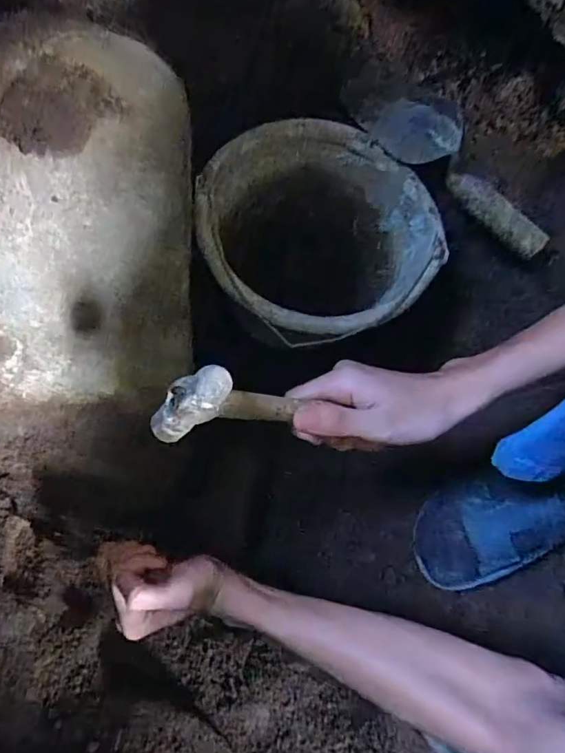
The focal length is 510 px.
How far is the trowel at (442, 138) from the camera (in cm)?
55.3
